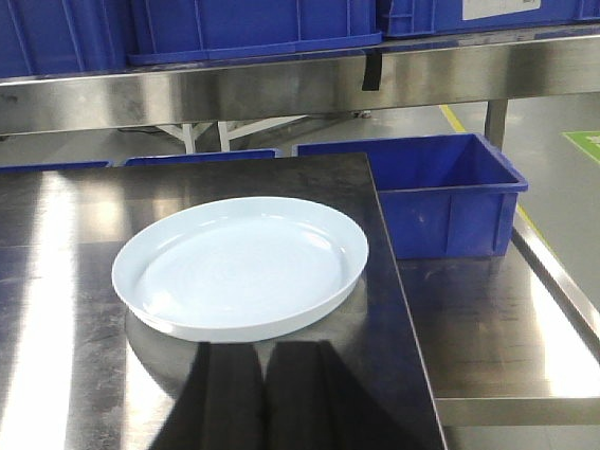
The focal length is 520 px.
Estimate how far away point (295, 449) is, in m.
0.080
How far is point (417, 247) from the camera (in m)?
1.180
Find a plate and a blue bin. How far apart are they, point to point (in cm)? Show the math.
Plate: pixel (238, 269), depth ≈ 39.6 cm
Blue bin: pixel (448, 190), depth ≈ 108.8 cm
Gap in the image plane ≈ 42.0 cm
Depth gap = 108.8 - 39.6 = 69.2 cm
Straight-line distance = √(gap in the image plane² + depth gap²) = √(42.0² + 69.2²) = 80.9 cm
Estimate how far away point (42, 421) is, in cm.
27.7
